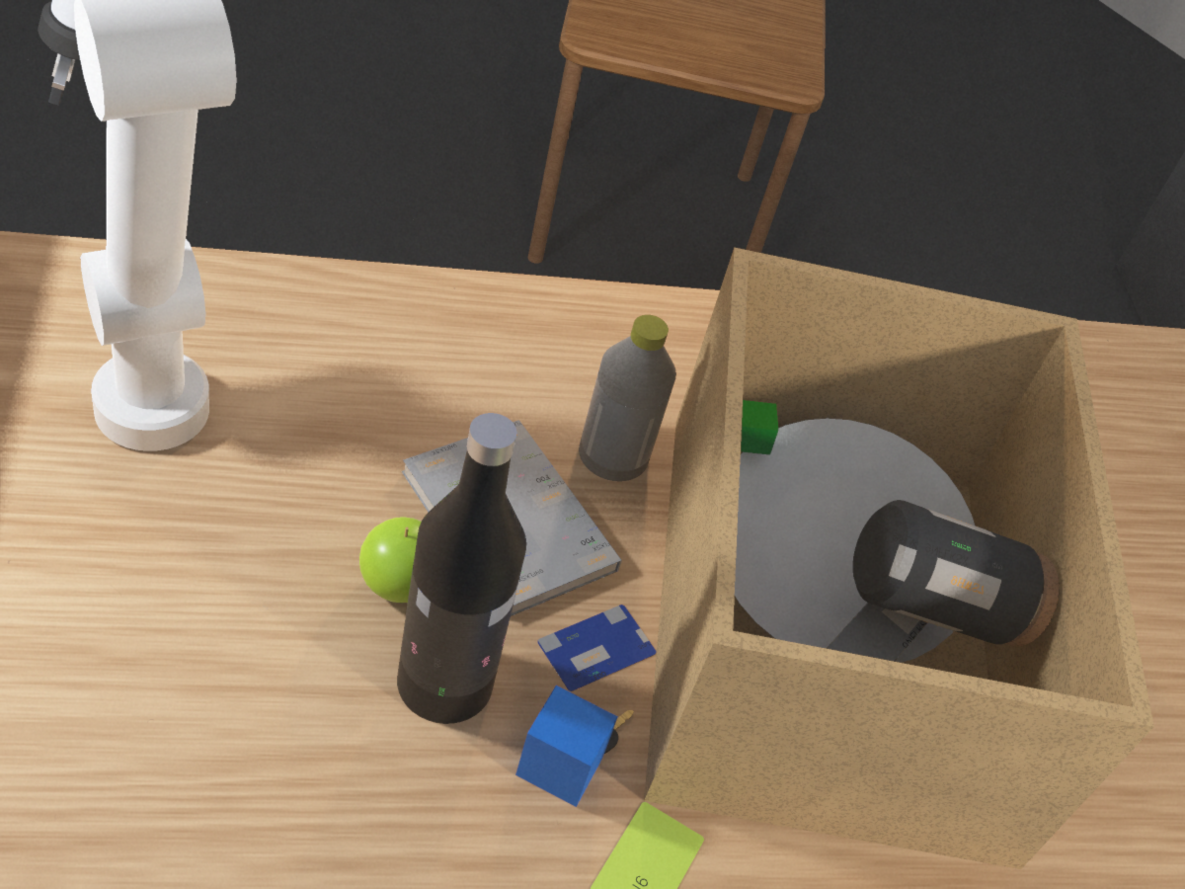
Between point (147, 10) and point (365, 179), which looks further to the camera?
point (365, 179)

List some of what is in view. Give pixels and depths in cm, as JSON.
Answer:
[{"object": "cube", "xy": [758, 427], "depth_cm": 120.4}, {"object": "bottle", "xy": [463, 584], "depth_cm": 96.0}]

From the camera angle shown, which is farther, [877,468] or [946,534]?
[877,468]

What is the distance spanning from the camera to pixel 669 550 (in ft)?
4.014

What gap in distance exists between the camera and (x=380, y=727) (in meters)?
1.086

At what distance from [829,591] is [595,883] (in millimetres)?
322

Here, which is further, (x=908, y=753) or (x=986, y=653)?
(x=986, y=653)

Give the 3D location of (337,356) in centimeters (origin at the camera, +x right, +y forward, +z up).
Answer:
(-23.9, 133.0, 8.3)

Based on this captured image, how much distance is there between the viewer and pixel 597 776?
3.581 feet

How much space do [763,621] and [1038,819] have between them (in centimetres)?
25.6

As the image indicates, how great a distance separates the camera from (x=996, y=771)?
1003 millimetres

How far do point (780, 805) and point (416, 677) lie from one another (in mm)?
290

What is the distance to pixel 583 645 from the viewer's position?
1.167 meters

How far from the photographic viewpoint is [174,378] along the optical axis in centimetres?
119.5

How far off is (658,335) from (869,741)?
0.382 meters

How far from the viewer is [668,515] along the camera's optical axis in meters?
1.276

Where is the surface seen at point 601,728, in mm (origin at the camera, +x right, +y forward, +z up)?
(7, 1045, -209)

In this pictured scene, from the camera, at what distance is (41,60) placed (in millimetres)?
2737
